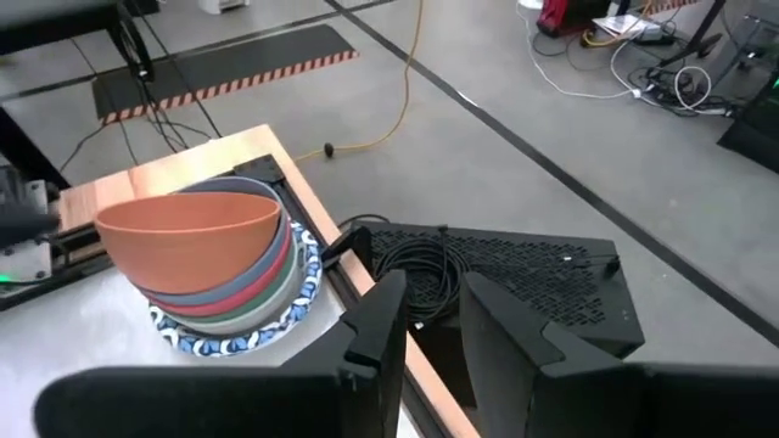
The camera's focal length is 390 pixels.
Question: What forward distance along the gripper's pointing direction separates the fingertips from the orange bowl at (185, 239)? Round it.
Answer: About 18 cm.

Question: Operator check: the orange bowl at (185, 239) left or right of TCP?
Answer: Left.

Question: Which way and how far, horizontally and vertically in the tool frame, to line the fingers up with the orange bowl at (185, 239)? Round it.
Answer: 17 cm left, 6 cm down.

